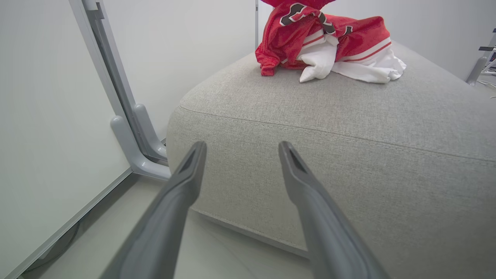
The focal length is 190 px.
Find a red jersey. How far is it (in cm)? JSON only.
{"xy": [310, 42], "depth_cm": 31.0}
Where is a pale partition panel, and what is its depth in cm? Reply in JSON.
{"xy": [46, 96], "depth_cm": 35.8}
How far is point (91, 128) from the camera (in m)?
0.454
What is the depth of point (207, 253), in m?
0.437
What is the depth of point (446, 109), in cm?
22.8
